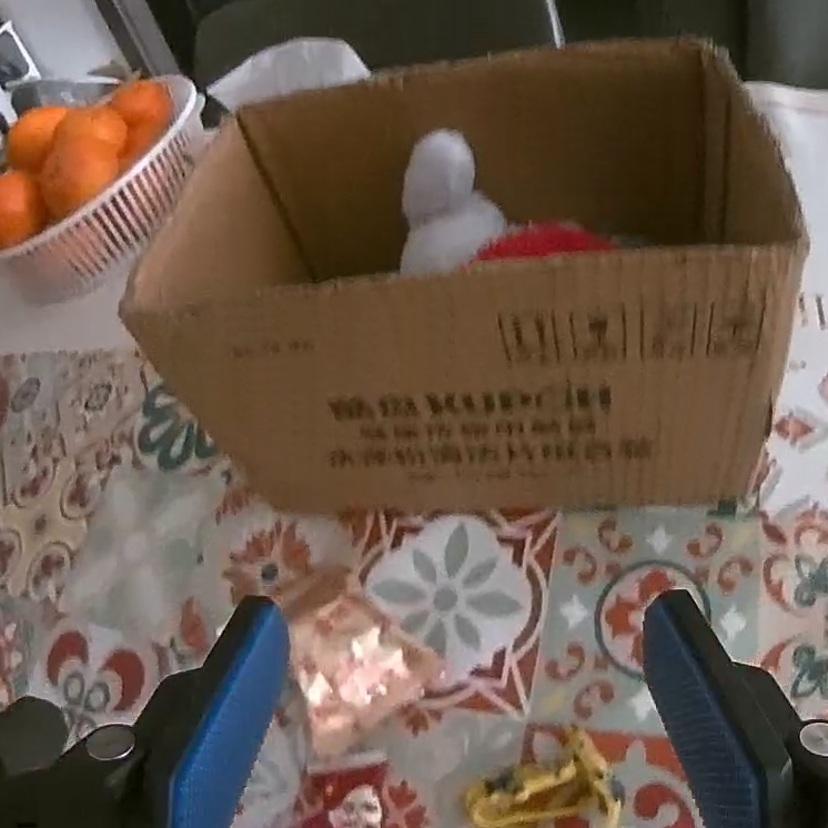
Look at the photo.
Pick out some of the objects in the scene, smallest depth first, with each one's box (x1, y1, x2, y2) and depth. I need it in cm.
1. brown cardboard box: [121, 41, 807, 512]; 20.8 cm
2. pink candy wrapper: [280, 568, 444, 758]; 26.8 cm
3. white and red plush toy: [400, 130, 615, 275]; 31.5 cm
4. orange fruit: [38, 123, 123, 219]; 43.8 cm
5. orange fruit: [53, 103, 129, 152]; 47.8 cm
6. orange fruit: [6, 105, 72, 174]; 52.3 cm
7. orange fruit: [108, 79, 175, 135]; 55.2 cm

